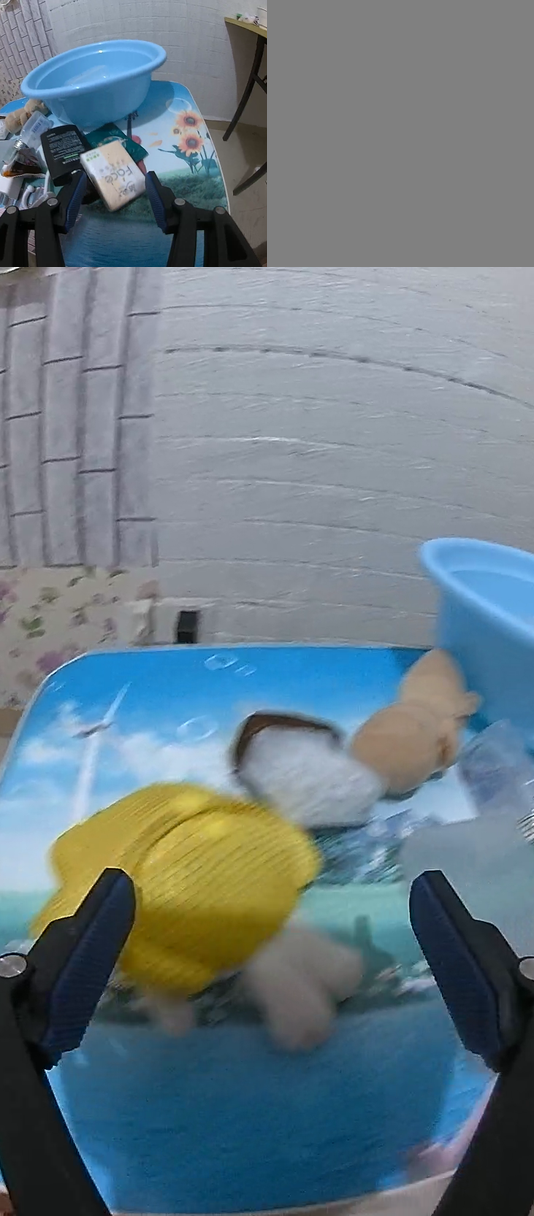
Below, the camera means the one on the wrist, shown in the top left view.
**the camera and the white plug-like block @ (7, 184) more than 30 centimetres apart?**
no

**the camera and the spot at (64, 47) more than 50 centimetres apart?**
yes

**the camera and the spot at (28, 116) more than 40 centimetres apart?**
no

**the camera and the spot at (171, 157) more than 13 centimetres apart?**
yes

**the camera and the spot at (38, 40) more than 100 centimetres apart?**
no

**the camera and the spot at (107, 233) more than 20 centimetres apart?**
no

